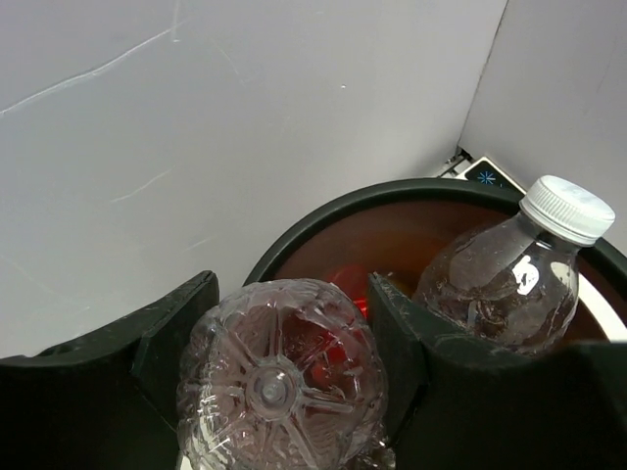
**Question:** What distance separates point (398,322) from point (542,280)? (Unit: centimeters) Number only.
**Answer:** 9.1

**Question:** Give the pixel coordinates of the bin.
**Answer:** (392,191)

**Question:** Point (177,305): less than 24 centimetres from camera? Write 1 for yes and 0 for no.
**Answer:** 1

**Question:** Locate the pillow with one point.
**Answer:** Pillow not visible

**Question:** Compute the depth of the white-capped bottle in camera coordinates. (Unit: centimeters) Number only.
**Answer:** 15.6

